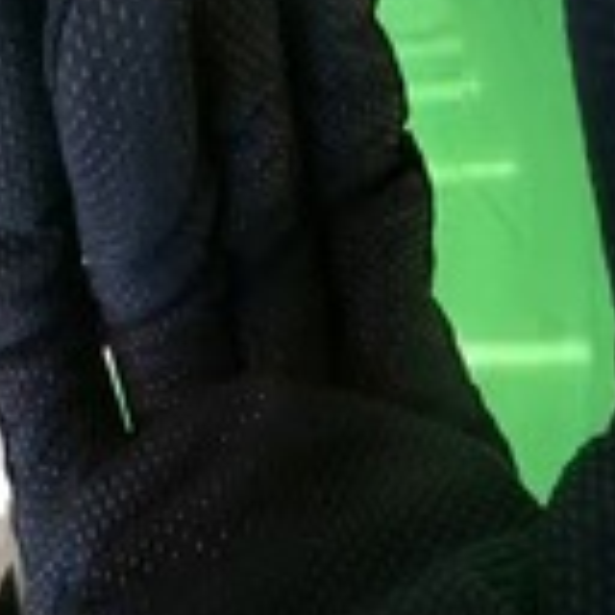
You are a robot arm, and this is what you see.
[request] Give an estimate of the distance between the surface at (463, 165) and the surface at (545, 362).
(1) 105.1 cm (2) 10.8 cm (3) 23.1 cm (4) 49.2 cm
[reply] 3
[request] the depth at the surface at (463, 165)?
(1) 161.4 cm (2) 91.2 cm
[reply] 2
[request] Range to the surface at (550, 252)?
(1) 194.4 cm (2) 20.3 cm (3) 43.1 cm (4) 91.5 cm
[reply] 4
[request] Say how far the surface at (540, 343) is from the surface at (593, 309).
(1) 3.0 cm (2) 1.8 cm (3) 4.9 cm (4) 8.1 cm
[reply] 4
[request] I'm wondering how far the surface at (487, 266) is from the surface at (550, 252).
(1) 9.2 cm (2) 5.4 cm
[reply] 1
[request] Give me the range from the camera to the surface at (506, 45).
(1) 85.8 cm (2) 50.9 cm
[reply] 1
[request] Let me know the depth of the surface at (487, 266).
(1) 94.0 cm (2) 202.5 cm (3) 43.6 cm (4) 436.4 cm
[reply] 1
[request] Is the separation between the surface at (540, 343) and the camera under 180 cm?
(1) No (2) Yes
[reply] 2
